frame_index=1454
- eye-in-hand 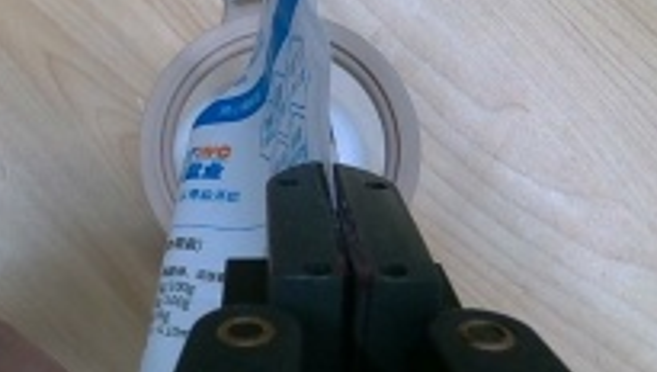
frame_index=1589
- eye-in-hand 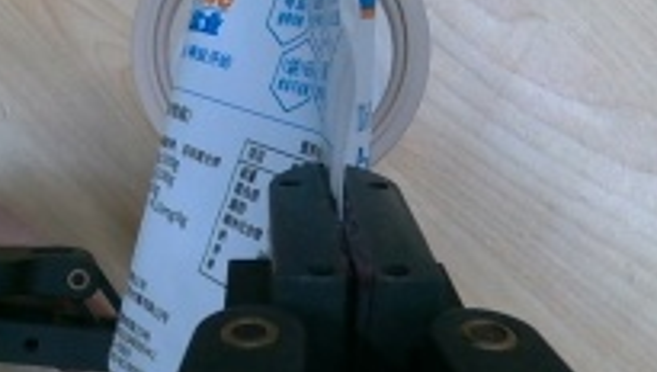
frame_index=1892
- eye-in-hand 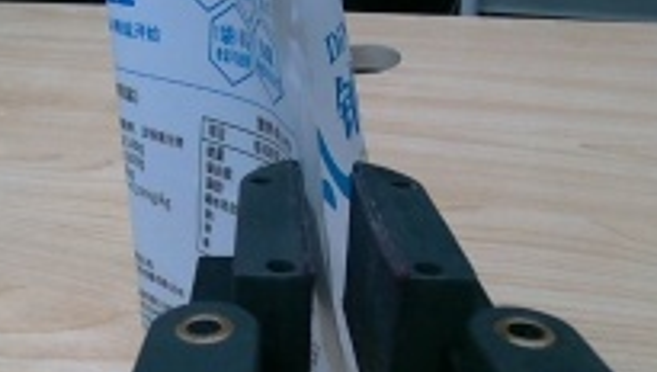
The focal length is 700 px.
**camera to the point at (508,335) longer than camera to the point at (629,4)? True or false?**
False

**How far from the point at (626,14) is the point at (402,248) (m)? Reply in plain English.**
About 1.606 metres apart.

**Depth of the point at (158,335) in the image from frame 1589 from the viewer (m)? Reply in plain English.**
Roughly 0.156 metres.

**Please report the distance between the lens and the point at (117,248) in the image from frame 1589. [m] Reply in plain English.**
It's about 0.270 metres away.

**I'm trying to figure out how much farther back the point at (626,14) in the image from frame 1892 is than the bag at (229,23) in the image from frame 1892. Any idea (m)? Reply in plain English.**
Around 1.413 metres deeper.

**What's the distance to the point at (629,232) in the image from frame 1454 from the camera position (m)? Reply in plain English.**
I'd estimate 0.302 metres.

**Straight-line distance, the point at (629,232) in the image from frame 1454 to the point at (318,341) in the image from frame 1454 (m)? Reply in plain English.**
Best guess: 0.253 metres.

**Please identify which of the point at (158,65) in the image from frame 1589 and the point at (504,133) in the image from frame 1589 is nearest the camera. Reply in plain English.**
The point at (158,65) in the image from frame 1589 is closer.

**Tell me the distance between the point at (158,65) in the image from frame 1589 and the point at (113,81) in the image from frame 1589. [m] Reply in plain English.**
Around 0.098 metres.

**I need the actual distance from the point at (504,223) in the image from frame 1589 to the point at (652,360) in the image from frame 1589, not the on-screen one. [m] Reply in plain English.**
Estimated: 0.079 metres.

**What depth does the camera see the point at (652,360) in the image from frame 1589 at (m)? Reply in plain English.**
I'd estimate 0.283 metres.

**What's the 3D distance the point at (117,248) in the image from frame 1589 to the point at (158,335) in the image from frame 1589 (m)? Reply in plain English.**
Best guess: 0.123 metres.

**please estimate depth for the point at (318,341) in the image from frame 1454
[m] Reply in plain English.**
0.083 metres or so.

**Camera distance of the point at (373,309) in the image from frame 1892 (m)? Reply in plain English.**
It's 0.085 metres away.

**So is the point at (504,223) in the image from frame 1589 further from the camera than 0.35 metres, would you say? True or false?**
False

